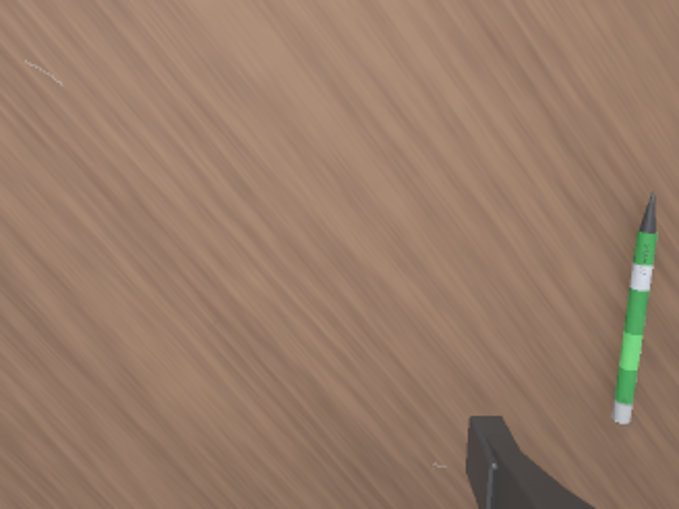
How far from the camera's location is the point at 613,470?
0.799ft

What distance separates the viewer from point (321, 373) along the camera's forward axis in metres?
0.232

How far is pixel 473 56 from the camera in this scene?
198mm

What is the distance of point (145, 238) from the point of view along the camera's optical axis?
21.7 centimetres

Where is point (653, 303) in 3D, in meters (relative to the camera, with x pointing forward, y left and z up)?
(0.223, -0.130, -0.020)

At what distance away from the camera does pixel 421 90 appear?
202 mm

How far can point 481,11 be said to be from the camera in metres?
0.194

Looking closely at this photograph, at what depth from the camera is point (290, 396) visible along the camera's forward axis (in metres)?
0.235

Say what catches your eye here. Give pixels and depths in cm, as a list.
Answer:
- pen [636,315]: 21.7 cm

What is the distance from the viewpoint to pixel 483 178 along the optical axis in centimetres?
21.0

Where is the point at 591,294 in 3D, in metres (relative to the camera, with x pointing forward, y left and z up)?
(0.222, -0.104, -0.016)
